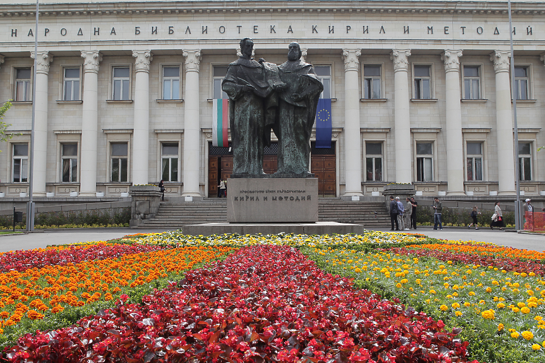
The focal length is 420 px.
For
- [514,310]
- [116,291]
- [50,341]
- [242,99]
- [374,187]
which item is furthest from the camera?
[374,187]

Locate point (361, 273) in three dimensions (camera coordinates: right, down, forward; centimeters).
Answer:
(115, 118, 547)

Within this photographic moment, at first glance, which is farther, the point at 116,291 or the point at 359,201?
the point at 359,201

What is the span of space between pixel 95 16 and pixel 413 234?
29.2 metres

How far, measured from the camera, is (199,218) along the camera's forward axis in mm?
24531

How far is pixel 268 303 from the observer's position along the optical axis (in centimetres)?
357

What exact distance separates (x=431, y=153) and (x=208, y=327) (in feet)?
108

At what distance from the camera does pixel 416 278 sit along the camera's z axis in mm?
4930

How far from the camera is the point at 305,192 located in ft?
36.4

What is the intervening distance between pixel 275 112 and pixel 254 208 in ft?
9.05

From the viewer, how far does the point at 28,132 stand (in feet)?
107

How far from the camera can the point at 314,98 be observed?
1174 centimetres

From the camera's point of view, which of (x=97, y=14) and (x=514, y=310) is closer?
(x=514, y=310)

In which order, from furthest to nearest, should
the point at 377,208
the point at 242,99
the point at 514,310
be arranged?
the point at 377,208, the point at 242,99, the point at 514,310

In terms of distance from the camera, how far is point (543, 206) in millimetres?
30875

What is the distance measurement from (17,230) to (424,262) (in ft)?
73.4

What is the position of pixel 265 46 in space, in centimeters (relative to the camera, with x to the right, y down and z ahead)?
(-52, -1003, 3152)

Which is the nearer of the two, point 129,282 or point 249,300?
point 249,300

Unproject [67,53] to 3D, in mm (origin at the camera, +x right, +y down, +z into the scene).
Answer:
(-15587, -9688, 32250)

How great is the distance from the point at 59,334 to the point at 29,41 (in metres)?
35.5

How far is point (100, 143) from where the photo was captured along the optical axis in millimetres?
32844

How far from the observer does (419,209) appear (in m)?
26.4

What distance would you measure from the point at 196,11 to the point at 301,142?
23.7 meters
